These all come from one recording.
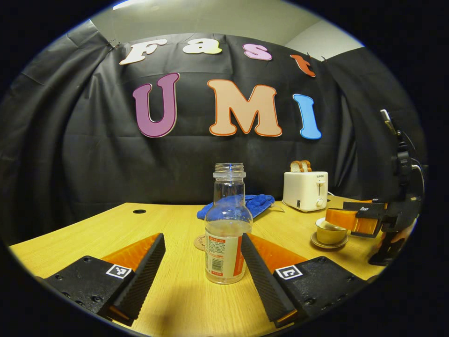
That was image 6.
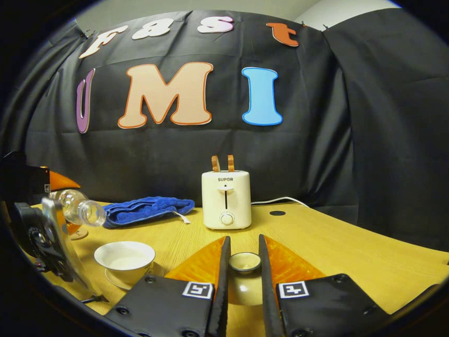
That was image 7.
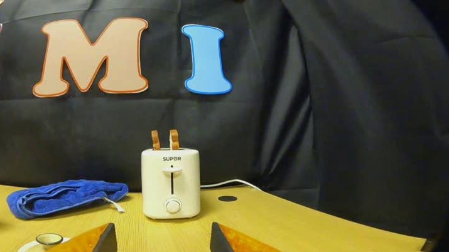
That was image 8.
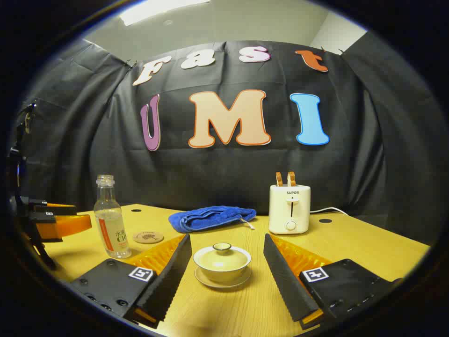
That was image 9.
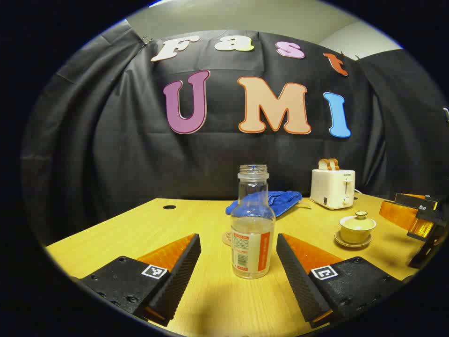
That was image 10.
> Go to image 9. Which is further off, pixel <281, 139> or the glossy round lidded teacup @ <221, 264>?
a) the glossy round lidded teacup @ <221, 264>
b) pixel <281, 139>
b
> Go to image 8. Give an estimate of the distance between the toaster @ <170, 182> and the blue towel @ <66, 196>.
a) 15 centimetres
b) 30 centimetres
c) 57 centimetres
b
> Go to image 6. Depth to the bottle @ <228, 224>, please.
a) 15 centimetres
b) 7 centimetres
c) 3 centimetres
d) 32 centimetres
a
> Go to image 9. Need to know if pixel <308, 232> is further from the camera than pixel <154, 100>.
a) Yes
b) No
b
